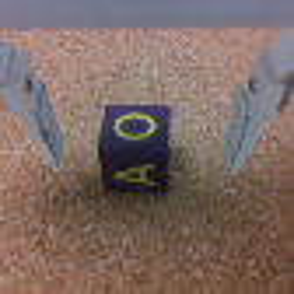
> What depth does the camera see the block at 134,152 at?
18 cm
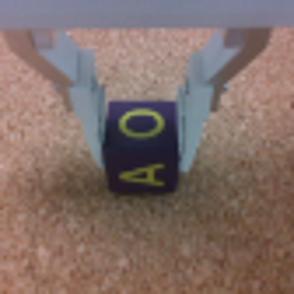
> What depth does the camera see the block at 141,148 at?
17 cm
